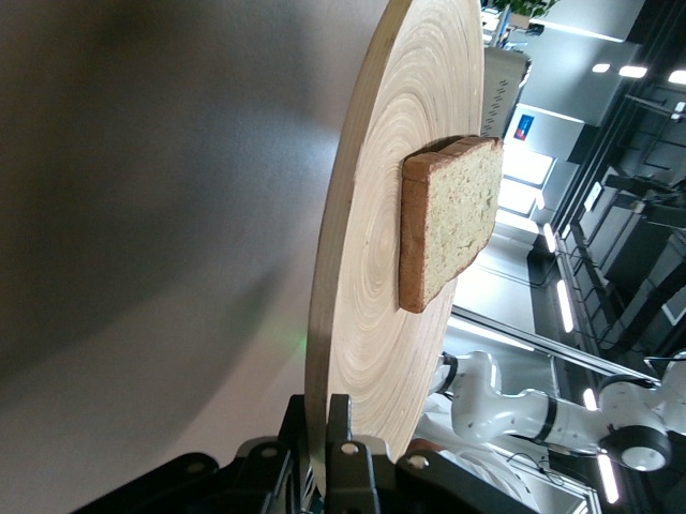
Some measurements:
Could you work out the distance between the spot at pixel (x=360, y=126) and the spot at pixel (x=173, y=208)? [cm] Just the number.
12.9

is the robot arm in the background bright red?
no, it's white and black

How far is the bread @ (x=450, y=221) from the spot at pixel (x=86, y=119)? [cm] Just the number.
17.5

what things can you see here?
sliced bread, round wooden board, black gripper, robot arm, ceiling lights, plant

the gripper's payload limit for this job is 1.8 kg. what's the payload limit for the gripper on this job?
the gripper's payload limit is 1.8 kg.

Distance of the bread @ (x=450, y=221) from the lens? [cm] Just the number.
23.2

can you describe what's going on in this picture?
a sideways view shows a black gripper by a round wooden board with sliced bread on it, with a white robot arm and ceiling lights in the background.

